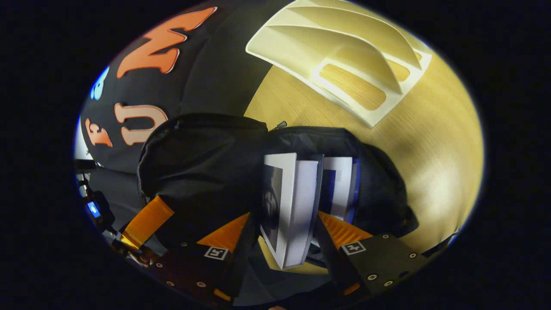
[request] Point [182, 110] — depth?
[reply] 0.434 metres.
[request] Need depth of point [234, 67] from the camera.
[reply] 0.382 metres.
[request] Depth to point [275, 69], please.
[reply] 0.406 metres.
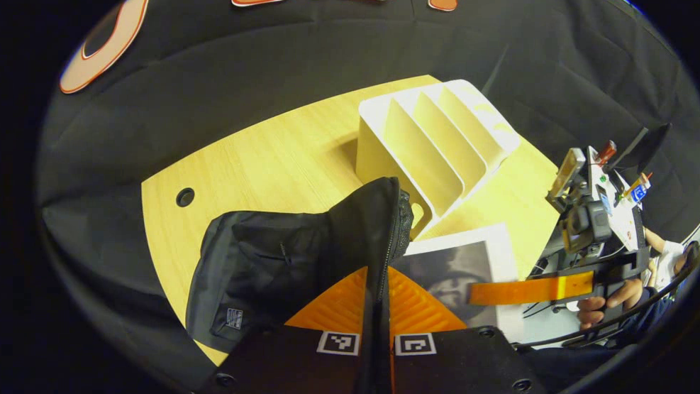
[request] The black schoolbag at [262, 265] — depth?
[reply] 0.333 metres.
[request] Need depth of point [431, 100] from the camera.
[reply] 0.405 metres.
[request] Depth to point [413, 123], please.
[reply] 0.378 metres.
